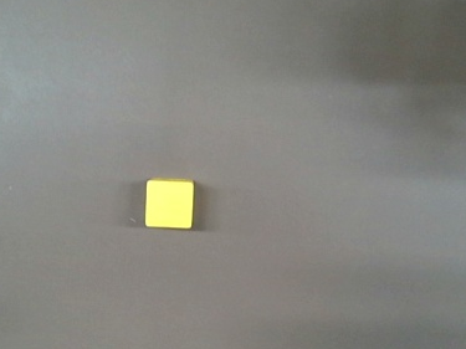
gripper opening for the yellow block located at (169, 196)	5.0 centimeters.
